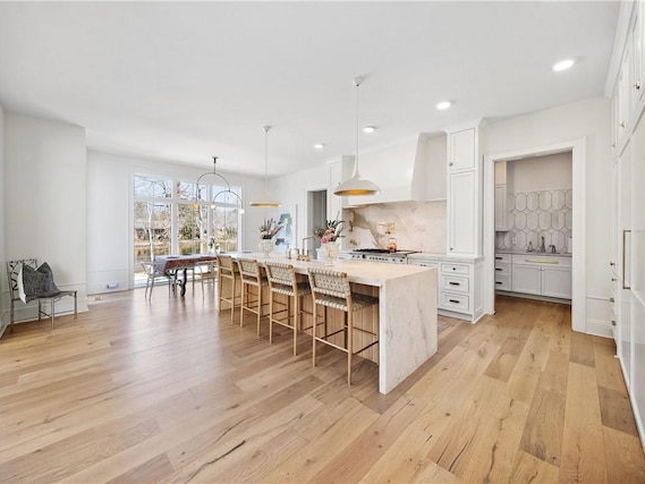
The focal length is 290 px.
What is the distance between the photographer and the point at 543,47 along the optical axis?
7.78ft

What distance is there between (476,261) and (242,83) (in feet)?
11.7

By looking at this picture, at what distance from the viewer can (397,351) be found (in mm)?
2308

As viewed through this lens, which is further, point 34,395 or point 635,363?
point 34,395

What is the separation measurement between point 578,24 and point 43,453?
4.46m

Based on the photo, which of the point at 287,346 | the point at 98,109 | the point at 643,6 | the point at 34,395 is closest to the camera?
the point at 643,6

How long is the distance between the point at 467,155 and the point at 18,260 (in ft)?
20.4

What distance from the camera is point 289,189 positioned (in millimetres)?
7526

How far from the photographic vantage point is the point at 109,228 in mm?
5776

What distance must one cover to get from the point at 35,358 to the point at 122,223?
3791 millimetres

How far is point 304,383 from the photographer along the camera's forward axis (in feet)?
7.54

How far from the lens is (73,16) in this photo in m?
2.07

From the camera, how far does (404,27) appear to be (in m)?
2.16

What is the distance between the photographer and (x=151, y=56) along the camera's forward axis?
2.51m

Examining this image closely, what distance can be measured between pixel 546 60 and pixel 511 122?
142cm

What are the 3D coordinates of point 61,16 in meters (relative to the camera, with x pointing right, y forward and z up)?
(-1.87, 2.08, 1.62)

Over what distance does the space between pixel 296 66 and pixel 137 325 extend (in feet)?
11.7

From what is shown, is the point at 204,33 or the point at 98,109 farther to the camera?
the point at 98,109

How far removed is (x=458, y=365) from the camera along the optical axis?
2.59 m

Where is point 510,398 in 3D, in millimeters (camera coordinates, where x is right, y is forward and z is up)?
(1372, 2084, -1140)

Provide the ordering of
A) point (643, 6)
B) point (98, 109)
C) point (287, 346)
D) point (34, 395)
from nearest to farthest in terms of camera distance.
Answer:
point (643, 6) < point (34, 395) < point (287, 346) < point (98, 109)

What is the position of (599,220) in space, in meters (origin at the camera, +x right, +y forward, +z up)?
(3.19, 3.29, 0.25)
